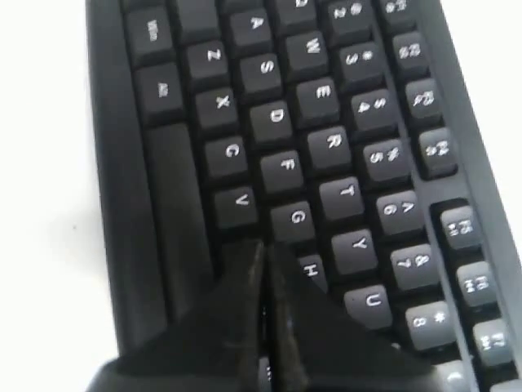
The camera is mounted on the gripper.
Under 10 centimeters from my fingertips to the keyboard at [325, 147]? Yes
